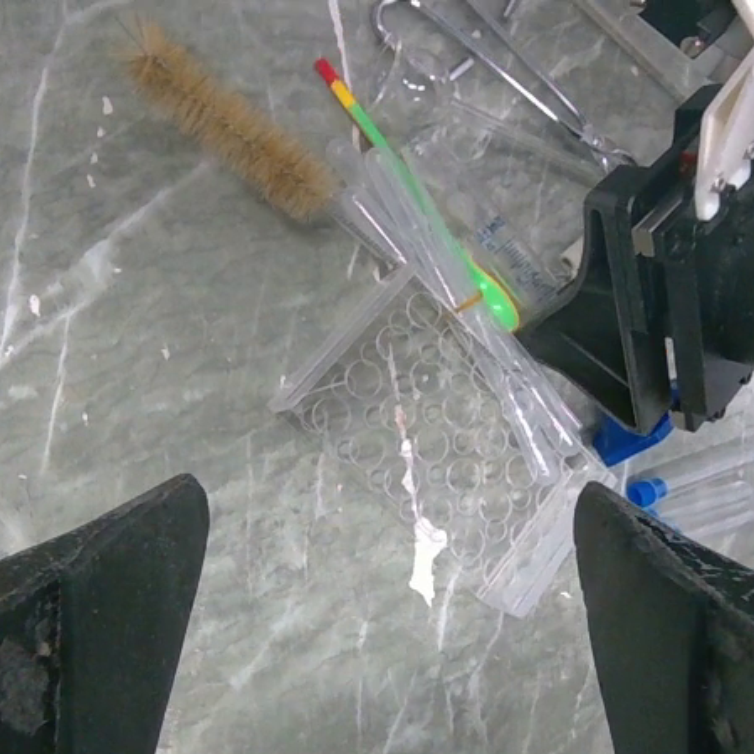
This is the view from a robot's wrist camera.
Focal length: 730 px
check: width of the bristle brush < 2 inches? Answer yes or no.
Yes.

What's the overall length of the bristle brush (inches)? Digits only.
3.9

